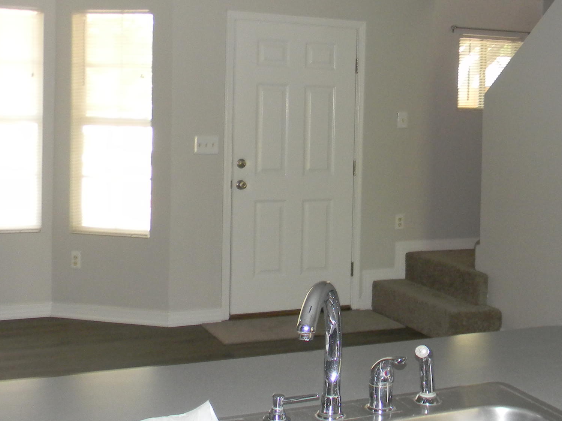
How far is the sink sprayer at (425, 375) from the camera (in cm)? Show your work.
Edges: (418, 345), (428, 405)
Actual size ≈ 11.7 cm
Size in the image = √((428 - 418)² + (405 - 345)²) = 61 px
Focal length ≈ 910 px
Depth = focal length × actual size / size in the image = 910 × 11.7 / 61 = 174.5 cm
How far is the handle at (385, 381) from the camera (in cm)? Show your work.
Edges: (392, 357), (376, 412)
Actual size ≈ 10.6 cm
Size in the image = √((392 - 376)² + (412 - 357)²) = 57 px
Depth = focal length × actual size / size in the image = 910 × 10.6 / 57 = 169.2 cm
